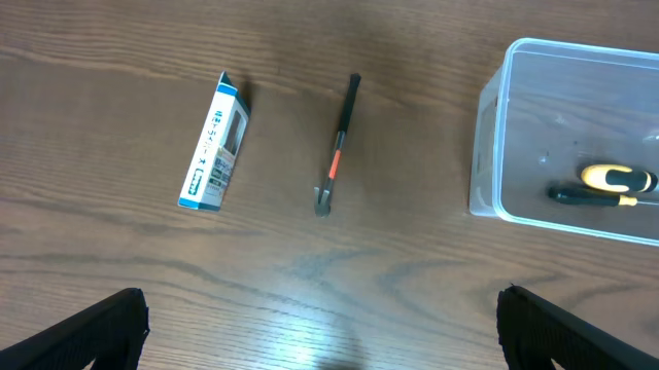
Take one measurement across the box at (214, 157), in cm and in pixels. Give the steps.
Real span: about 13.0 cm
Edges: (197, 209), (237, 91)
Span in the image = sqrt((237 - 197)^2 + (209 - 91)^2) = 125 px
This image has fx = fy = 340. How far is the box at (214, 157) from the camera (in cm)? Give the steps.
Depth = focal length * real span / span in the image = 340 * 13.0 / 125 = 35.4 cm
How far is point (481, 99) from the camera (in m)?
0.412
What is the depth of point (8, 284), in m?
0.403
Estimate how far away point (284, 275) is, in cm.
39.7
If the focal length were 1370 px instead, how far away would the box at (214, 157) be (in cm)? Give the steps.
Depth = focal length * real span / span in the image = 1370 * 13.0 / 125 = 142.5 cm
